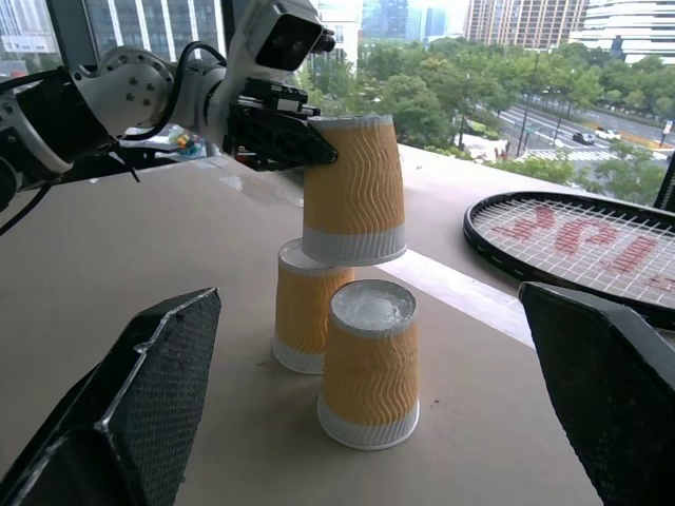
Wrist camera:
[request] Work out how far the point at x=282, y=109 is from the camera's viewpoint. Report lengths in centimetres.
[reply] Depth: 28.5 centimetres.
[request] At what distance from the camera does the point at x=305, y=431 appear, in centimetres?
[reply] Its depth is about 27.0 centimetres.
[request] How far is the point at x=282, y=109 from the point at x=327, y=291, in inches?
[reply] roughly 5.1 inches
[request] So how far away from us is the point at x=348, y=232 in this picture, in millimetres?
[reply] It's about 251 millimetres away.
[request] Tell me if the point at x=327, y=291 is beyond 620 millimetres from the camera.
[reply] no
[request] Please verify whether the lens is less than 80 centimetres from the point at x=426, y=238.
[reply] yes
